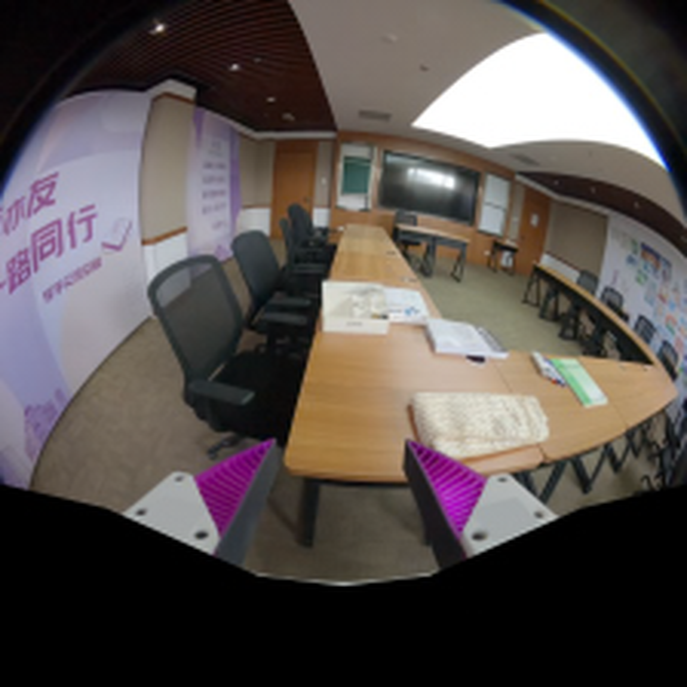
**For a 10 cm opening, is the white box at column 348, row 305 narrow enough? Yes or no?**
No

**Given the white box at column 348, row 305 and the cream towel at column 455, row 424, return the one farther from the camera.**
The white box is the farther one.

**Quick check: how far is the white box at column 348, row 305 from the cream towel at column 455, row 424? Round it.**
~55 cm

